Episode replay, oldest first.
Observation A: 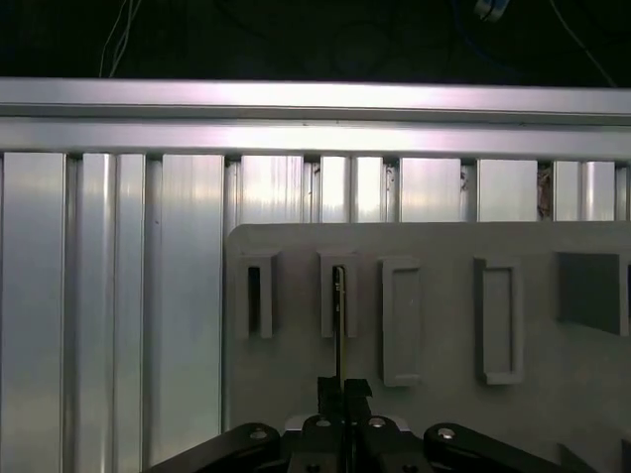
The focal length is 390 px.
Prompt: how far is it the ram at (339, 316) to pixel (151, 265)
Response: Best guess: 0.101 m.

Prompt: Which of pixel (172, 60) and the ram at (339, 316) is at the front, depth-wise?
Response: The closer one is the ram at (339, 316).

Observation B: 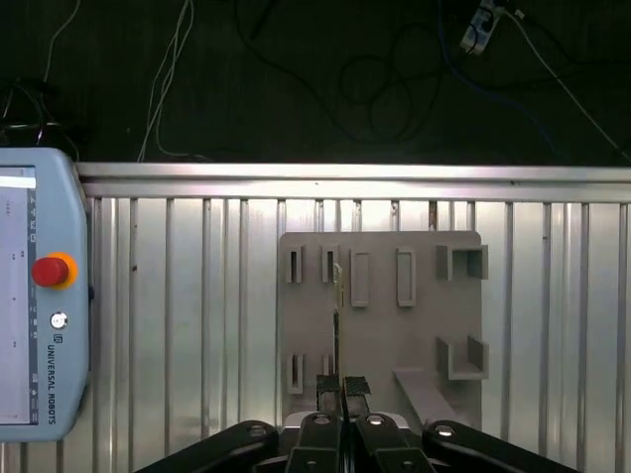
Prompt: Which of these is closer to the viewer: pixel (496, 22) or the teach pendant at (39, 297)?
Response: The teach pendant at (39, 297) is nearer.

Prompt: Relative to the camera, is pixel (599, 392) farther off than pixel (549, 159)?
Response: Nope.

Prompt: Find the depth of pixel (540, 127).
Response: About 1.235 m.

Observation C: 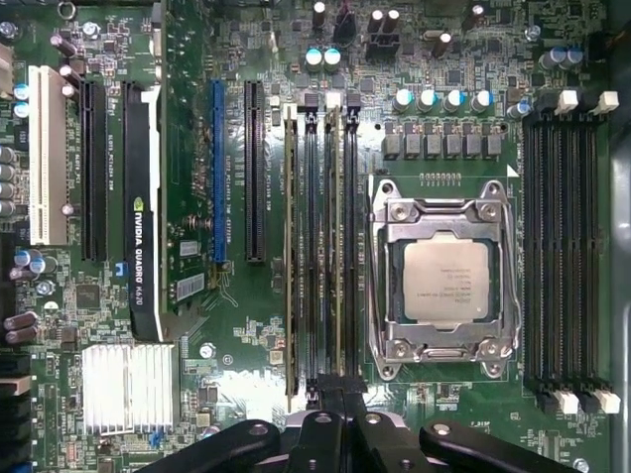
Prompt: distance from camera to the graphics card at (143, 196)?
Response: 0.132 m from the camera.

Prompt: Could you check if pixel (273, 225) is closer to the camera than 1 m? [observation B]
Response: Yep.

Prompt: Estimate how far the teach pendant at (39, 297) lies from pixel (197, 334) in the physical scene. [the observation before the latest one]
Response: I'd say 0.158 m.

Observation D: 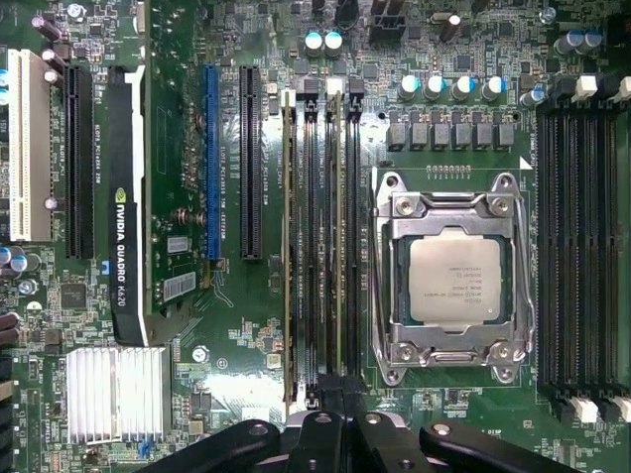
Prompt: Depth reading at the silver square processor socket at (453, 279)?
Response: Close to 0.184 m.

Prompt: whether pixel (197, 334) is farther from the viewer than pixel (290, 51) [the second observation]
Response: Nope.

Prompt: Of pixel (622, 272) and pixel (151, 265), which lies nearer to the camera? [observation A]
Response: Pixel (622, 272) is nearer the lens.

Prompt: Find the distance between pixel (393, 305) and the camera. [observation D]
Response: It's 0.186 m away.

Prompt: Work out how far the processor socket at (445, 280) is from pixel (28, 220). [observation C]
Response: It comes to 0.213 m.

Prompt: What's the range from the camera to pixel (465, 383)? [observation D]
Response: Estimated at 0.190 m.

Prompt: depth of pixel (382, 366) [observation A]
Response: 0.185 m or so.

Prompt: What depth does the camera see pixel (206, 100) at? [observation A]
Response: Around 0.198 m.

